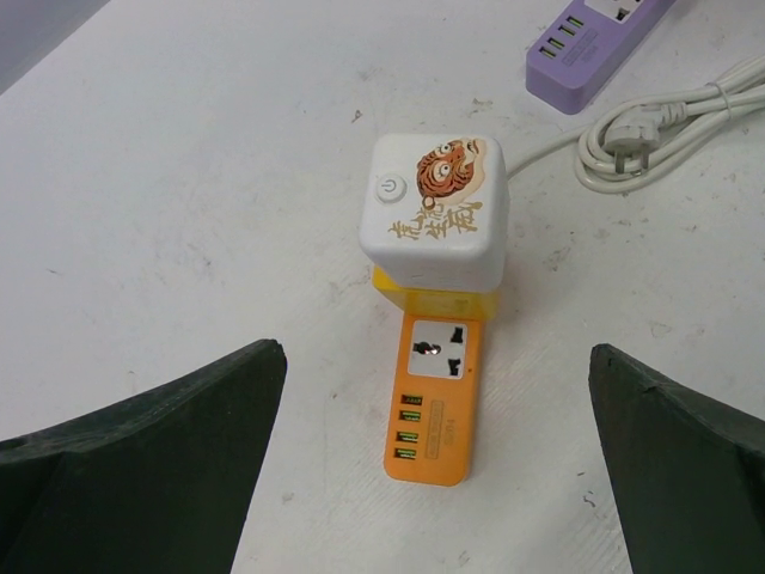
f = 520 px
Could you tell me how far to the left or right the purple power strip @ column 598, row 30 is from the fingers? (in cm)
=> Just about 10.3 centimetres to the right.
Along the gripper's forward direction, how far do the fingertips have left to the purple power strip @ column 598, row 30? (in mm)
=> 287 millimetres in the pointing direction.
